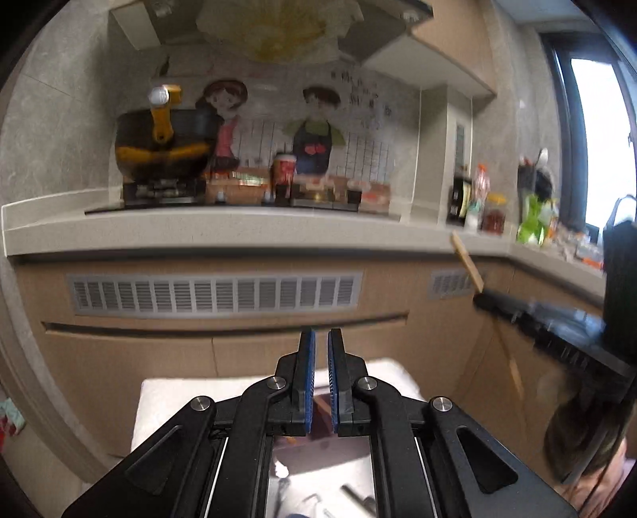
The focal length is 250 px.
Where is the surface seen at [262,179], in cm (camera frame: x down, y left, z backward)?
(-34.4, 21.8, -87.9)

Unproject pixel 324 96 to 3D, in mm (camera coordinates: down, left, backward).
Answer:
(-719, -20, -834)

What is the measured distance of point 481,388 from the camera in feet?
2.32

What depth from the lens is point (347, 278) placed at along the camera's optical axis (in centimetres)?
46.8

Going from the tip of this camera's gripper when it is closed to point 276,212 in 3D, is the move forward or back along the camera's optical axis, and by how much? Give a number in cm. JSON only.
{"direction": "forward", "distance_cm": 23.4}

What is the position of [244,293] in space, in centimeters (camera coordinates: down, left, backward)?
(4.2, 12.9, -40.7)

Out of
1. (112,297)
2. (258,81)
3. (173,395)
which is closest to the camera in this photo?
(112,297)

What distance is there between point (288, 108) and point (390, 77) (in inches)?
21.80

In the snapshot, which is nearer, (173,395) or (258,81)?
(173,395)

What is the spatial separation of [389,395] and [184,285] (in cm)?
38.5

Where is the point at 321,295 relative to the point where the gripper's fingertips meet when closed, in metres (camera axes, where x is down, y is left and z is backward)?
(0.014, -0.003, -0.330)

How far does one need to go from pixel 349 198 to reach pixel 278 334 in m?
0.41

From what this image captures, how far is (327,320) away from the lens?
0.48 m

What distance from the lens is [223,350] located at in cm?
43.0

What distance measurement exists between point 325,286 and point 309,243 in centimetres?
10.1

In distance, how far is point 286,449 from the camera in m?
0.23

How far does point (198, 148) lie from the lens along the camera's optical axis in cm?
46.7

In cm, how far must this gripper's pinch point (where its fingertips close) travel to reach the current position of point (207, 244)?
27.6

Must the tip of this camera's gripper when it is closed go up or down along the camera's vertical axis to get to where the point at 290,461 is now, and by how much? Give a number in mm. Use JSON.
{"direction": "down", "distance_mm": 214}

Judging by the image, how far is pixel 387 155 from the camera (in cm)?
101.5

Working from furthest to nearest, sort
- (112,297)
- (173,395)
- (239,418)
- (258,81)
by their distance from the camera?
(258,81) > (173,395) > (112,297) > (239,418)

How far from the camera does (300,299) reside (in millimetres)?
448

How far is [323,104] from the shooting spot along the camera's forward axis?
2.784 ft

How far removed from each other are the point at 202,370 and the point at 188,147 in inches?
18.99

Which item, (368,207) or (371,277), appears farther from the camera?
(368,207)

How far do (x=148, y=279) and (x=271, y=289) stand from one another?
22.1cm
